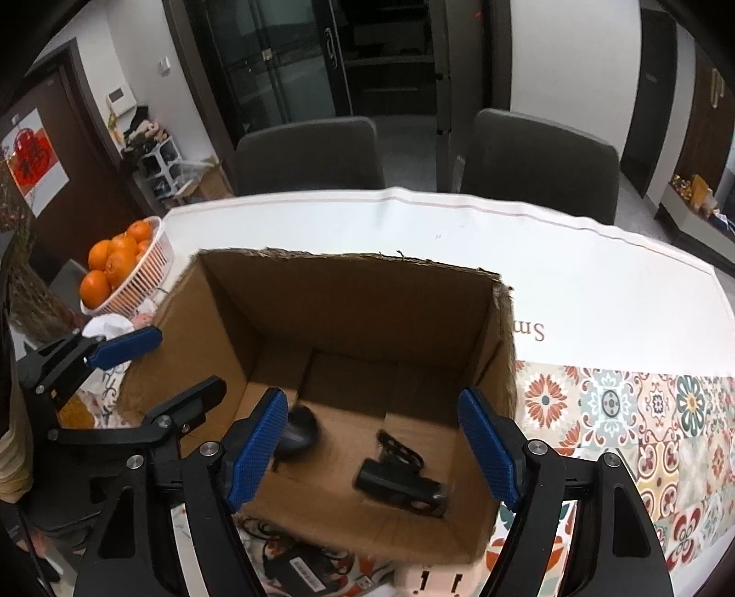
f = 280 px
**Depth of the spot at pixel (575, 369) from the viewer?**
24.8 centimeters.

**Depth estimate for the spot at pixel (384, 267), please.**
16.4 centimeters.

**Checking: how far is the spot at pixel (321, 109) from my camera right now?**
112.5 centimeters.

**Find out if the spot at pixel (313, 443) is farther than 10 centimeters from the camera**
Yes.

